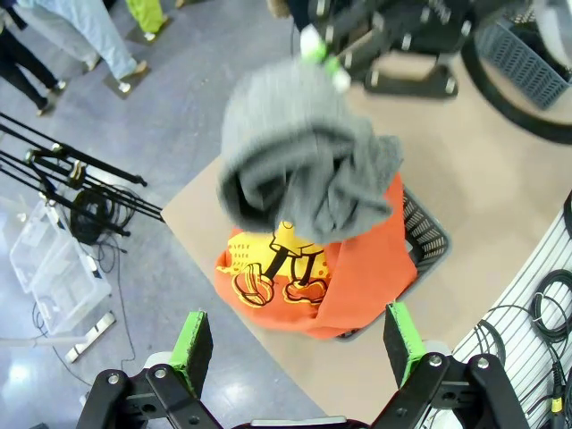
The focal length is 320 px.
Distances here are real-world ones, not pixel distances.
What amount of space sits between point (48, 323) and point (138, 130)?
130.1 cm

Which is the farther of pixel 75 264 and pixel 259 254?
pixel 75 264

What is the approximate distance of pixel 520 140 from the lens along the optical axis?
1.820 feet

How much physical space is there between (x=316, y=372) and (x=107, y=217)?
1.631 metres

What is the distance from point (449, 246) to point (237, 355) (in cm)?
125.4

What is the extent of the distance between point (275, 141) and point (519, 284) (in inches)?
29.94

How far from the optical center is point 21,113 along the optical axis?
217.6cm

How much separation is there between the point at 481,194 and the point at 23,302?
2.659 meters

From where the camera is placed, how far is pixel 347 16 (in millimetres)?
170

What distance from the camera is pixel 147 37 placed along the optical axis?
1.972 metres

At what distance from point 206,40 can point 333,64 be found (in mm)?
2094

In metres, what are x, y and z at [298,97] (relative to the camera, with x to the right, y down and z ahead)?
(0.008, -0.064, 0.169)

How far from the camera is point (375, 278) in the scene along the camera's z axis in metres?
0.403

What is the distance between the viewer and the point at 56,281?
64.76 inches

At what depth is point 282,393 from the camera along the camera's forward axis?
1.343 meters

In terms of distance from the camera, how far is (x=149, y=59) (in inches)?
77.07

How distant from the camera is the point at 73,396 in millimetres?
1500

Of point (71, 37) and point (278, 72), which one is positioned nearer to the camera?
point (278, 72)

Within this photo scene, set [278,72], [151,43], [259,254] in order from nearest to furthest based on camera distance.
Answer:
[278,72]
[259,254]
[151,43]

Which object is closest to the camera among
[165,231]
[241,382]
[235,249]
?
[235,249]

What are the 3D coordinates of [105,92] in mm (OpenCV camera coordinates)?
(-1283, -879, 1967)

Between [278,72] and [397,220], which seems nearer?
[278,72]

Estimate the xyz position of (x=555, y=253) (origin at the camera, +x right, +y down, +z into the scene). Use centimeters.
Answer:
(69.1, 9.8, 61.5)
